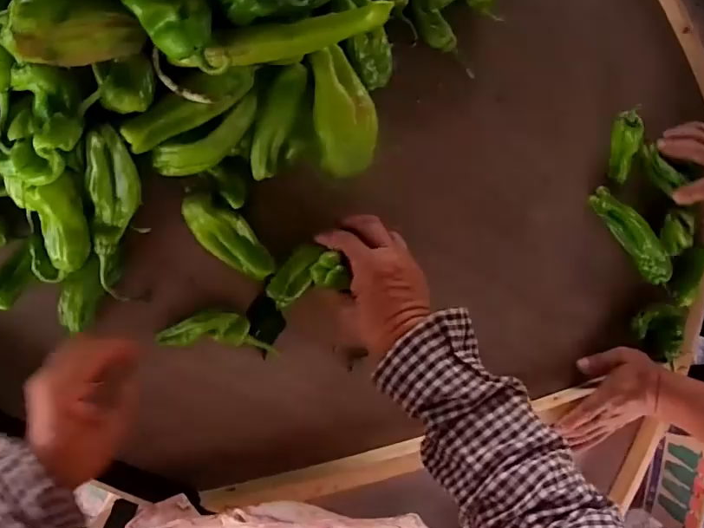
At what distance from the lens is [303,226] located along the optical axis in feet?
1.602

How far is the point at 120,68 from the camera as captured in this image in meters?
0.346

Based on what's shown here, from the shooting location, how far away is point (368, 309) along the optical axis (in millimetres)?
422

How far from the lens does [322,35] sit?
362 mm

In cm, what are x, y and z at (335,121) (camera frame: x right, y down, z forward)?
(-1.0, -11.6, 42.7)

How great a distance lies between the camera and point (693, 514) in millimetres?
1272

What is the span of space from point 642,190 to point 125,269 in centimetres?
63.9

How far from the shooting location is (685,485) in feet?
4.241

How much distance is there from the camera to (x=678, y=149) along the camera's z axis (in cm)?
61.4

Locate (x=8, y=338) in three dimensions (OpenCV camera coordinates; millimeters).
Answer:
(-306, 59, 404)

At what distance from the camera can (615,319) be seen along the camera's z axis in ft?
2.127

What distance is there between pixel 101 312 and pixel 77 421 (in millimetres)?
174

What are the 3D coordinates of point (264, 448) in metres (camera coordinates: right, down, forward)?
(-0.088, 0.191, 0.525)

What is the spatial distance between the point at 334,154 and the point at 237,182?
0.090 m

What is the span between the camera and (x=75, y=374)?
0.302 meters

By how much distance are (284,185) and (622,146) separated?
1.322 ft
